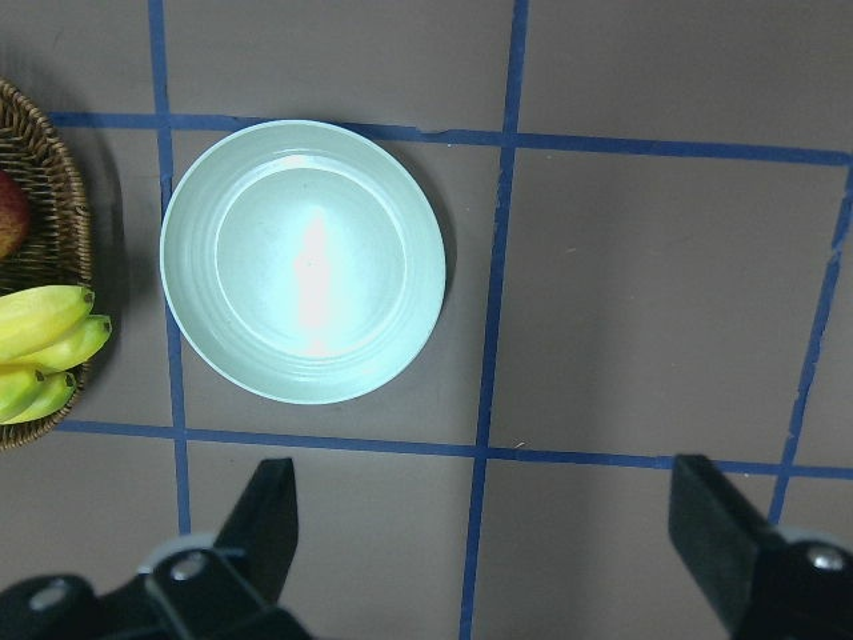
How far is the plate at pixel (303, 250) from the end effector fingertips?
13 inches
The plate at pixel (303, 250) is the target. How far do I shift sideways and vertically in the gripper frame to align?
left: 5 inches, up: 1 inch
